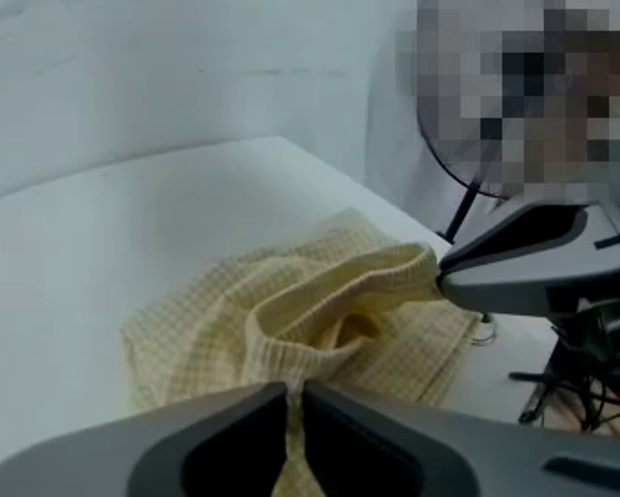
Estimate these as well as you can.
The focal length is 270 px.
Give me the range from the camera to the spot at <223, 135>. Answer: around 51.7 centimeters
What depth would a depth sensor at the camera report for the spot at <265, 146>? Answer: around 52.8 centimeters
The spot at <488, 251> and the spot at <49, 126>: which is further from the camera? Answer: the spot at <49, 126>
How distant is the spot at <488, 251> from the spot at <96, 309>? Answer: around 30.4 centimeters
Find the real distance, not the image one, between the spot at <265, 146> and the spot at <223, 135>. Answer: around 8.9 centimeters
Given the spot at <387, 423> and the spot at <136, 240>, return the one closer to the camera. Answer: the spot at <387, 423>
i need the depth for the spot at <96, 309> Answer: around 20.0 centimeters
